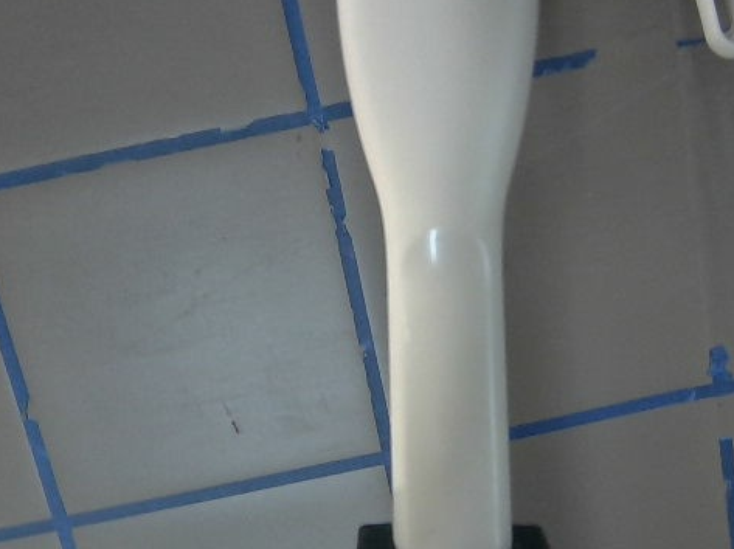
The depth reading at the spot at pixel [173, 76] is 18.7 inches.
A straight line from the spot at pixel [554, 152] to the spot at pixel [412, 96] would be 14.3 inches long.
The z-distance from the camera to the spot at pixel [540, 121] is 18.8 inches.
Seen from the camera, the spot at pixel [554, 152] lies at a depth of 18.9 inches.
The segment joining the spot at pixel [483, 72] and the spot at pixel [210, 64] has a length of 14.5 inches.
